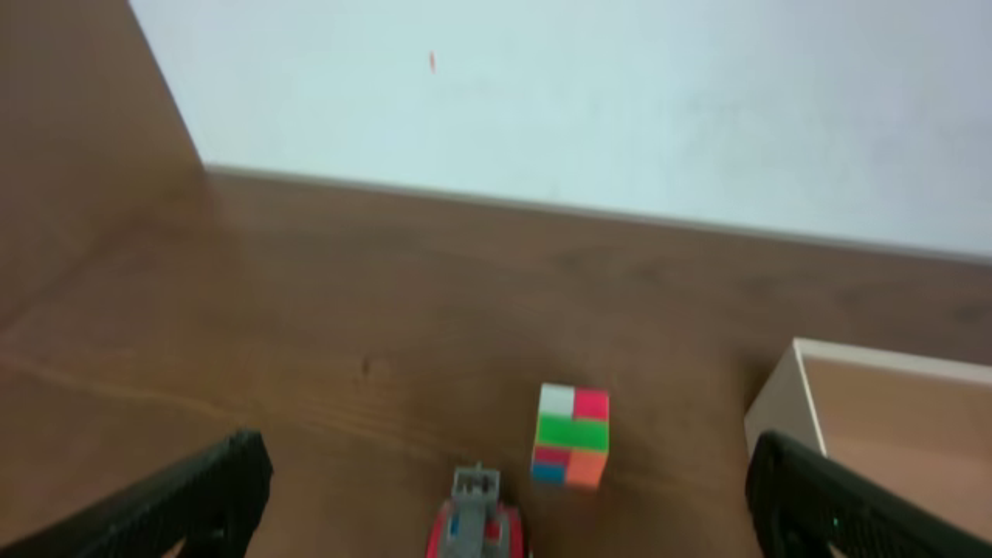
How close are the fingertips to the coloured cube, distance-wise in mm?
275 millimeters
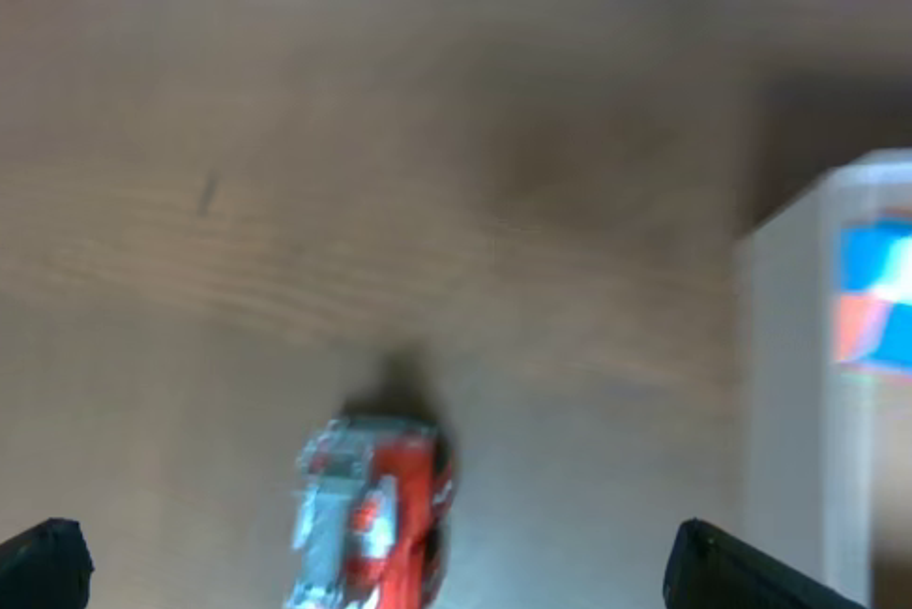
How close are the fingertips to the red toy car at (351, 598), distance-wise in mm?
164 millimeters
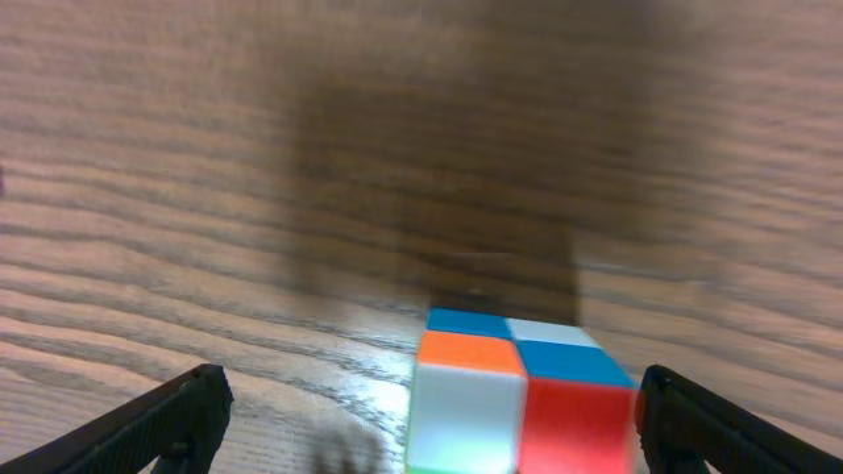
How close are the fingertips to the colour cube, distance-wise in mm?
23 millimeters
